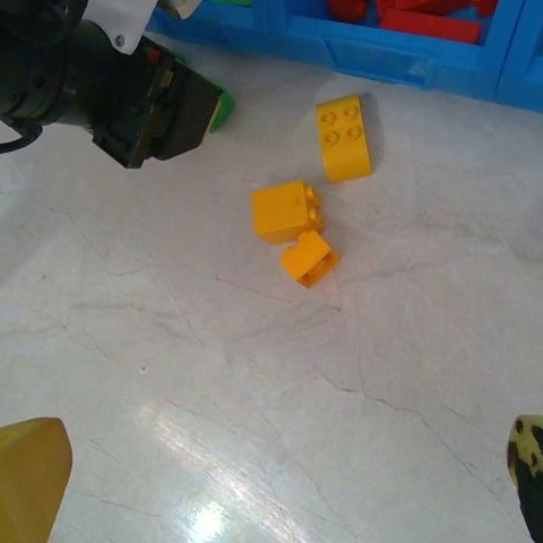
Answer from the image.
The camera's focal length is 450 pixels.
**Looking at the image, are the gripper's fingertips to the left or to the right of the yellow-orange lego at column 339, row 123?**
Left

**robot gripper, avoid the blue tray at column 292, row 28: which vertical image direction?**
Down

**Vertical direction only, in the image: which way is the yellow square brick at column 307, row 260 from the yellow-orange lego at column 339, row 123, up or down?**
Down

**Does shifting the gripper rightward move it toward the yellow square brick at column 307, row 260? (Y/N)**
Y

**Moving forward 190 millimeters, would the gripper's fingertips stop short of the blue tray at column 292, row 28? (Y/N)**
Y

